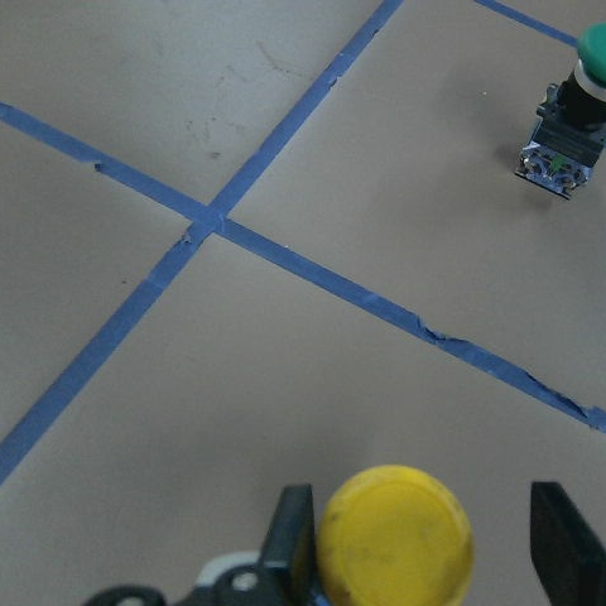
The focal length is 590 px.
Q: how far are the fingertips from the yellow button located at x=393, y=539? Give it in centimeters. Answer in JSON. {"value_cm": 2.3}
